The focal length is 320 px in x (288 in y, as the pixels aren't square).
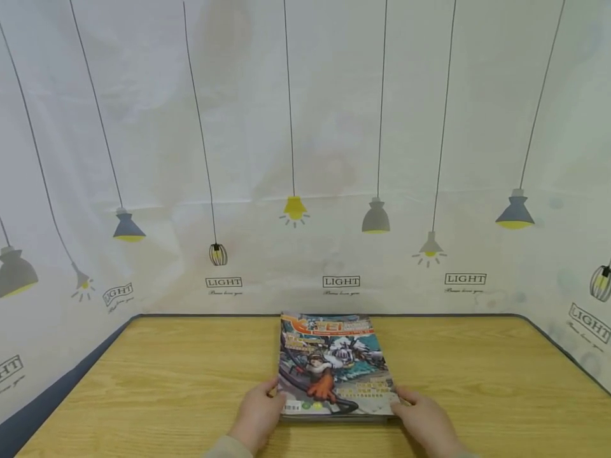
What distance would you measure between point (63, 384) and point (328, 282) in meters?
0.60

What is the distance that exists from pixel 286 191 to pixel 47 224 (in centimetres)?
48.2

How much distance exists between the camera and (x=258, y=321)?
80.0 cm

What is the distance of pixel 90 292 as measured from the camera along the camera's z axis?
0.67m

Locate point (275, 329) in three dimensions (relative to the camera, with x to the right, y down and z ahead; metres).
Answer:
(-0.075, 0.272, 0.771)

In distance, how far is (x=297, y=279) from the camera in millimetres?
785

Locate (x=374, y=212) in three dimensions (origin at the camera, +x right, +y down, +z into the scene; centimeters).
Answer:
(15.5, -4.2, 74.2)

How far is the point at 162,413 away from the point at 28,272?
1.202 feet

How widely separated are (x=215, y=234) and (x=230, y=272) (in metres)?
0.12

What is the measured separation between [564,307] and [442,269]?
0.750ft

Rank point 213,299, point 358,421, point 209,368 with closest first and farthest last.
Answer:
point 358,421, point 209,368, point 213,299

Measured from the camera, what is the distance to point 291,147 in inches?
26.85

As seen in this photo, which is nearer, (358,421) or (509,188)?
(358,421)

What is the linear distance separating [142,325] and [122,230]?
28.2cm

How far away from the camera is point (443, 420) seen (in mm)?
466

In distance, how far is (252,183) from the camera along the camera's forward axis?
27.71 inches

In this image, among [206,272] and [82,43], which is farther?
[206,272]

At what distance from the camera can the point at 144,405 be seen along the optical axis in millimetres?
567

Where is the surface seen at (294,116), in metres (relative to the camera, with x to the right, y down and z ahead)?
(-0.024, -0.258, 0.662)

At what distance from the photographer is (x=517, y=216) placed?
73.2 centimetres

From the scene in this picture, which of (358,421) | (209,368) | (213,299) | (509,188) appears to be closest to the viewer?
(358,421)

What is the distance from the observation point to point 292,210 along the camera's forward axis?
0.73 m
